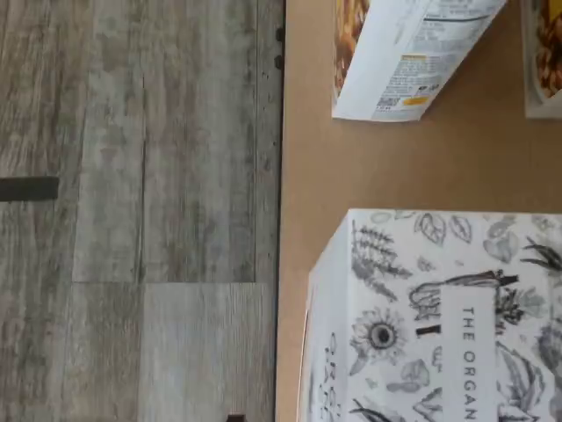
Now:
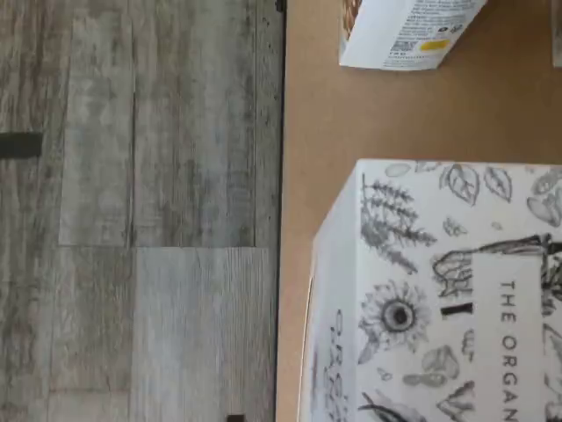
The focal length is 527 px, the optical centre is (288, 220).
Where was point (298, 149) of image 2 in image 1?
[294, 192]
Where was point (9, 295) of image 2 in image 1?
[24, 329]
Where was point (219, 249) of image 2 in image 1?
[221, 284]
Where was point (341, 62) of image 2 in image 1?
[333, 115]
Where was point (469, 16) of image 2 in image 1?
[444, 77]
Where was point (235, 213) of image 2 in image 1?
[237, 250]
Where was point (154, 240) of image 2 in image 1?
[161, 276]
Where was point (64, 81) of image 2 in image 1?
[80, 129]
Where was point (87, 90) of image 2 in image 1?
[101, 138]
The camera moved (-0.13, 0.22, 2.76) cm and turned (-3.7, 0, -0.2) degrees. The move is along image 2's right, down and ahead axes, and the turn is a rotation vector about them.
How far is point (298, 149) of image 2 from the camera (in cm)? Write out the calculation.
Match in image 1: (294, 192)
Lens distortion: small
With the camera's turn undone = (294, 192) rotated by (3.7, 0, 0.2) degrees = (294, 158)
Shift in y = 158 - 149 = 9 px, too small to triangulate
Depth by eye ≈ 30.6 cm
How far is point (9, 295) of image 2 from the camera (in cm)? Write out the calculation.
Match in image 1: (24, 329)
Lens distortion: small
With the camera's turn undone = (24, 329) rotated by (3.7, 0, 0.2) degrees = (27, 293)
Shift in x = 27 - 9 = 18 px
Pixels from centre = 27 - 288 = -261 px
Depth = (focal length × move right - pixels from centre × move ahead) / shift = (527 × (-0.13) - (-261) × 2.76) / 18 = (-68.51 - (-720.36)) / 18 = 651.85 / 18 = 36.2 cm
